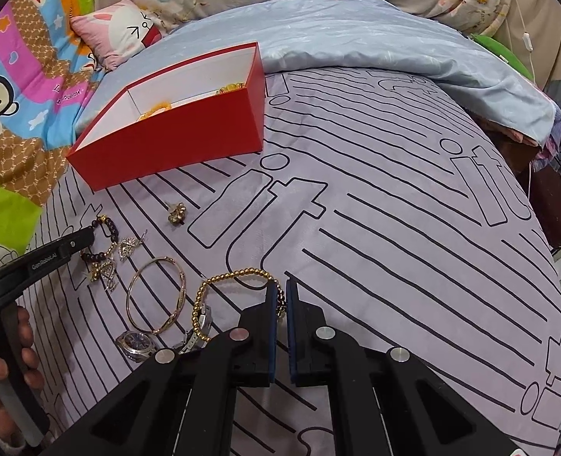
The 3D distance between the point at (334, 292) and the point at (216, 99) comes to 16.4 cm.
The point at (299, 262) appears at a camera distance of 15.1 cm.
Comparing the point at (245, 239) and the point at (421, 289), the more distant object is the point at (245, 239).
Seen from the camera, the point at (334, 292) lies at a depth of 13.7 cm.
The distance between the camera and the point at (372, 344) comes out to 11.7 cm.
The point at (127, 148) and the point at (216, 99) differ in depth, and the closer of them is the point at (216, 99).
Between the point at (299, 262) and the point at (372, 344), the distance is 6.9 cm.
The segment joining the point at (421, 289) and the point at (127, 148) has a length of 27.3 cm.
